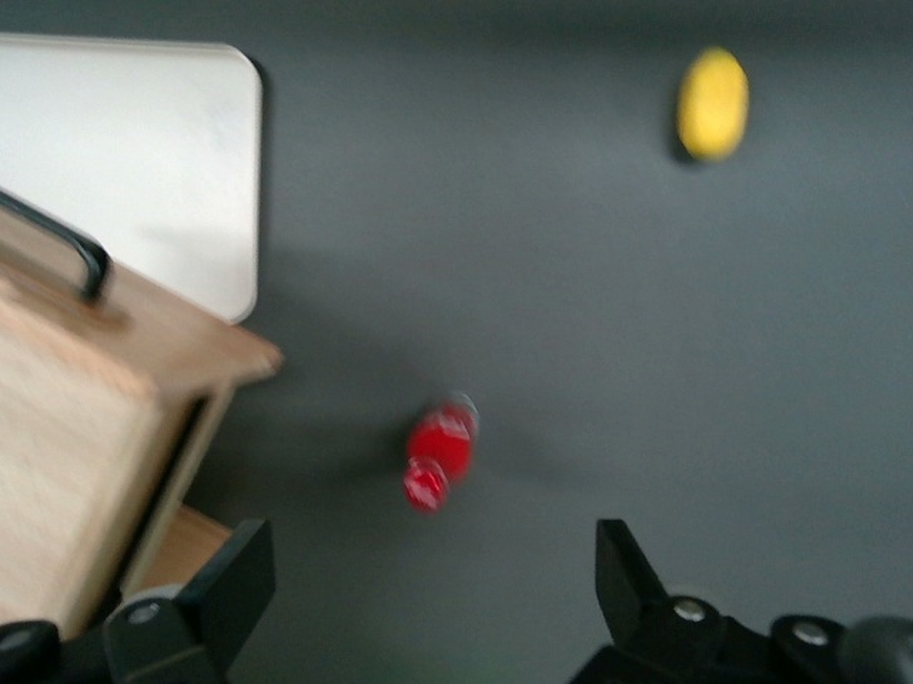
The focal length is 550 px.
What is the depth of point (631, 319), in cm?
54.6
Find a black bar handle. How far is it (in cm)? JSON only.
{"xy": [93, 255], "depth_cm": 28.0}
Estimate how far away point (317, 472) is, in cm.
59.3
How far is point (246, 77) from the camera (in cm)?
53.9
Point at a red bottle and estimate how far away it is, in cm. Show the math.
Location: (442, 441)
Edge pixels: (406, 445), (470, 459)
Size in the image = √((470 - 406)² + (459 - 445)²) = 66 px
True size ≈ 5.6 cm
Distance = focal length · true size / size in the image = 550 · 5.6 / 66 = 46.7 cm
